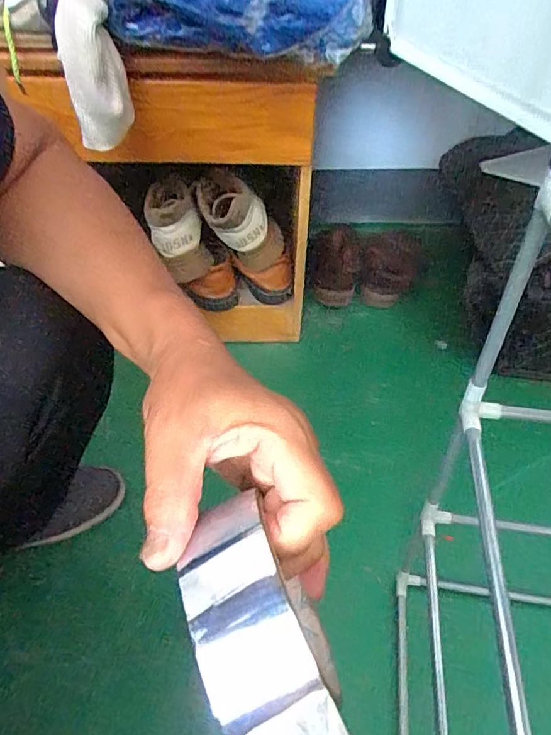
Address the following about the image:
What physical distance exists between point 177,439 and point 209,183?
688 millimetres

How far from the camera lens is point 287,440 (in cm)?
22.4

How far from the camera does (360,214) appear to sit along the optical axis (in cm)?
131.3

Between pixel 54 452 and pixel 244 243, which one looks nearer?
pixel 54 452

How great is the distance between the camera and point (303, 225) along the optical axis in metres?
0.818

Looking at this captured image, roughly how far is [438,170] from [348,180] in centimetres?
22.4

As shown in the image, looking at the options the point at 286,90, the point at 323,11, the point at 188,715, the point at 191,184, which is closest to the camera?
the point at 323,11

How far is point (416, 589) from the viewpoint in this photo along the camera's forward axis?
2.017 ft

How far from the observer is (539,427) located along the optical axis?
2.489 feet

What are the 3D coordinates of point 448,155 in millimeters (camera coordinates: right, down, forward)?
(372, -458, 1067)

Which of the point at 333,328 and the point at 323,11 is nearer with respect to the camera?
the point at 323,11

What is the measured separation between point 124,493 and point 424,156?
3.045 feet

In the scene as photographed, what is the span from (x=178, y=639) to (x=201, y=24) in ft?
2.274

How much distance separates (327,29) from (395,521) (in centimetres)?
60.7

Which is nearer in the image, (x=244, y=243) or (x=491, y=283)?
(x=244, y=243)

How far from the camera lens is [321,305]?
1.047 m

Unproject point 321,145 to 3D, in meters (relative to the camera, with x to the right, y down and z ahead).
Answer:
(0.104, -0.504, 1.125)

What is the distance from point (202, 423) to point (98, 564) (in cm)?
51.3

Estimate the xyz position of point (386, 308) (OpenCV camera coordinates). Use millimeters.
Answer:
(229, -123, 1023)

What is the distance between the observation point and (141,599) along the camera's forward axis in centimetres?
63.1

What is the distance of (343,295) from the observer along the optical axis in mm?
1040

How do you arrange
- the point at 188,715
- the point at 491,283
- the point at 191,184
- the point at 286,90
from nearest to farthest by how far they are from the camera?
the point at 188,715 < the point at 286,90 < the point at 191,184 < the point at 491,283

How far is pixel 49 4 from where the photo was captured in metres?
0.537
